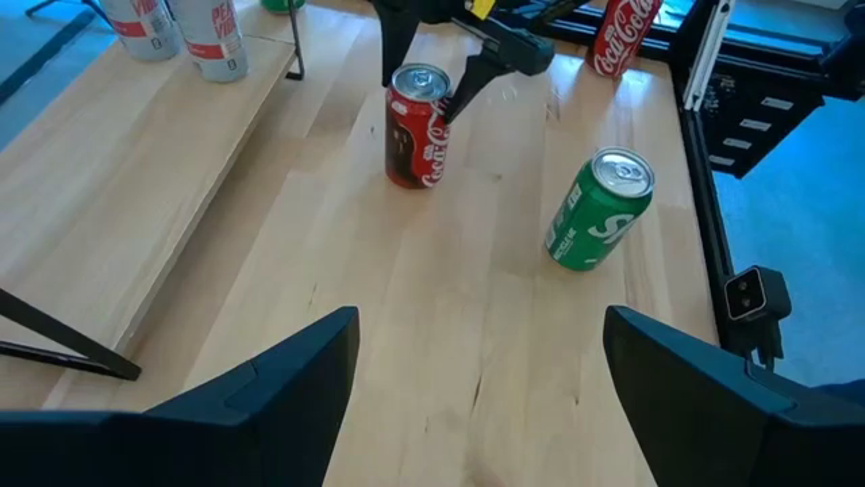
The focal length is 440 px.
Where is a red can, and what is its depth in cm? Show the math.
Location: (619, 33)
Endpoints: (601, 23), (640, 41)
Size in the image = sqrt((640 - 601)^2 + (41 - 23)^2) = 43 px
Real size ≈ 5.9 cm
Distance = focal length * real size / size in the image = 440 * 5.9 / 43 = 60.4 cm
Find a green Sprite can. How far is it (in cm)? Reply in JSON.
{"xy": [608, 198], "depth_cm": 35.7}
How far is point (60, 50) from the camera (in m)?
1.848
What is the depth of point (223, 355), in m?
0.372
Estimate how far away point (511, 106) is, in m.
0.583
